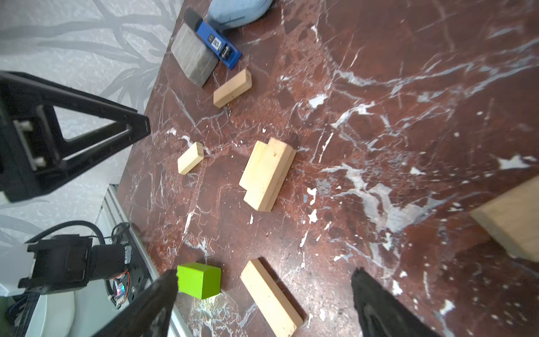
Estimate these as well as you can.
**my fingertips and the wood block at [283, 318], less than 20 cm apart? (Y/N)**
Y.

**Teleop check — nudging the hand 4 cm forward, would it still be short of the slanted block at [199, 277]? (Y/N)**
Y.

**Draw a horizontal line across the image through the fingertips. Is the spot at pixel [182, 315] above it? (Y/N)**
N.

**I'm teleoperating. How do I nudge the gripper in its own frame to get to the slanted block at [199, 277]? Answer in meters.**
left by 0.077, down by 0.133 and forward by 0.095

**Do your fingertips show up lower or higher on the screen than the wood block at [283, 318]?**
Higher.

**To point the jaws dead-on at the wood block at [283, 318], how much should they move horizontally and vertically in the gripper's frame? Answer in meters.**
right by 0.022 and down by 0.113

